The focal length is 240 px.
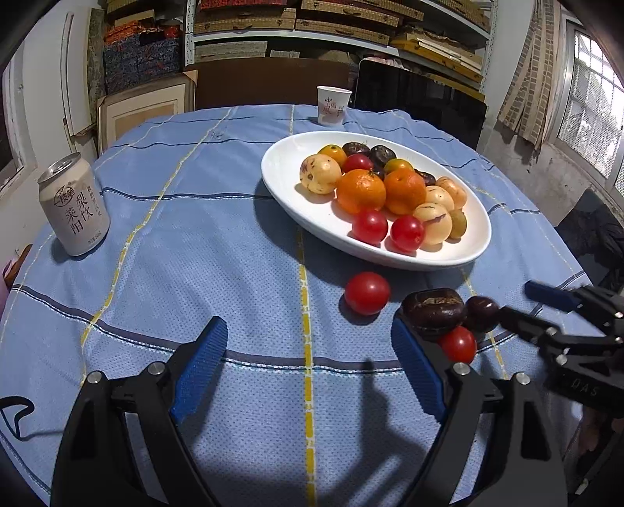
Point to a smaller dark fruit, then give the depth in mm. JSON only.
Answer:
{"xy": [482, 312], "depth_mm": 134}

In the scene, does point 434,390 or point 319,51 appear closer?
point 434,390

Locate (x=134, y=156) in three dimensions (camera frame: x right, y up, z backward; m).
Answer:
(-0.287, 0.167, -0.293)

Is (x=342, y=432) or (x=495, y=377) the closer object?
(x=342, y=432)

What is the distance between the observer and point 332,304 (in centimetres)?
16.3

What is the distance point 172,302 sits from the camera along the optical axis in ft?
0.48

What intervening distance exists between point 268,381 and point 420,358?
3.29 inches

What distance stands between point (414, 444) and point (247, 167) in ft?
1.05

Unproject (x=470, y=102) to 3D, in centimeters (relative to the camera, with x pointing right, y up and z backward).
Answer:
(108.8, 103.4, -107.5)

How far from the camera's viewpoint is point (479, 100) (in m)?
1.06

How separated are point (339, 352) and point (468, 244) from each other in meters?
0.17

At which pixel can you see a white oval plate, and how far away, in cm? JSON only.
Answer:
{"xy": [281, 171], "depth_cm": 23.8}

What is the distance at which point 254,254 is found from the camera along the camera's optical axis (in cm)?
18.4

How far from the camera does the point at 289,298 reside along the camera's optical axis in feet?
0.53

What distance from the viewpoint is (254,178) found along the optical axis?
0.26 meters

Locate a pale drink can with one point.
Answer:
(74, 206)

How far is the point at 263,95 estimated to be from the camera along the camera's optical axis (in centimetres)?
104.5

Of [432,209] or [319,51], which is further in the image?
[319,51]

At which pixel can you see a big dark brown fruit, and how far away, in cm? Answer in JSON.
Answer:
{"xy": [433, 312], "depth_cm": 12.5}

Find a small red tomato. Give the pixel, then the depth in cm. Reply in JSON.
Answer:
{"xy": [459, 343], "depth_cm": 11.9}

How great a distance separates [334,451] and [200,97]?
142.1 centimetres

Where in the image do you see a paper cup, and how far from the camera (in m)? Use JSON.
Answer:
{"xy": [334, 105], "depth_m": 0.409}

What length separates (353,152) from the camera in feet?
0.93
